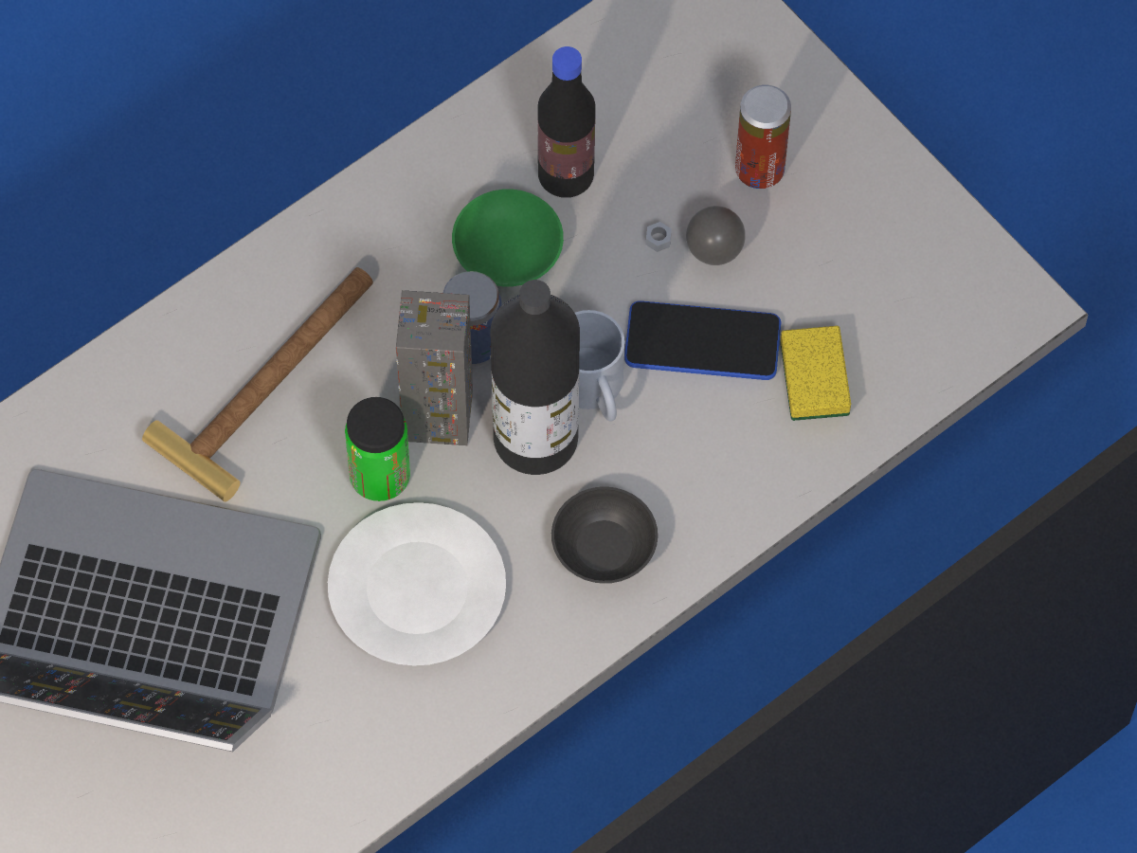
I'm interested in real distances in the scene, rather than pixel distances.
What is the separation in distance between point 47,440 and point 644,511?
0.622 m

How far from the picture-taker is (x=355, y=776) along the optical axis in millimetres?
3934

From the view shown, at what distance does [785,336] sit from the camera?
4.128m

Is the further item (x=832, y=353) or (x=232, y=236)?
(x=232, y=236)

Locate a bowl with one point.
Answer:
[508,236]

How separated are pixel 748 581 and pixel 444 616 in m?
0.929

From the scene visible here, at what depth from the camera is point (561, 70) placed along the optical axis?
4.030 metres

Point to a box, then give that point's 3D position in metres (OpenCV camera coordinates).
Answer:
[435,366], at (-0.132, -0.060, 3.941)

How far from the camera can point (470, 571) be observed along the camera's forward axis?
4.027m

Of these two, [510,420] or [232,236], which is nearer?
[510,420]

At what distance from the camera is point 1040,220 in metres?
5.098

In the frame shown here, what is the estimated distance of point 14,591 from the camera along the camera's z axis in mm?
4008

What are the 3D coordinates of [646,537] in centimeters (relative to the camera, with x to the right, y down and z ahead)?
(7.9, 11.3, 403.3)

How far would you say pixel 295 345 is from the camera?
13.516ft

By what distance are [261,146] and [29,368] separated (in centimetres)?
42.8

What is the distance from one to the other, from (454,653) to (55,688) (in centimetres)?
40.4

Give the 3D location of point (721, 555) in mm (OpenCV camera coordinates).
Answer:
(156, 132, 4043)

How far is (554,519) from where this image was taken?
4.026 metres

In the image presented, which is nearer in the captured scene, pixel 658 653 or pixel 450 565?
pixel 450 565
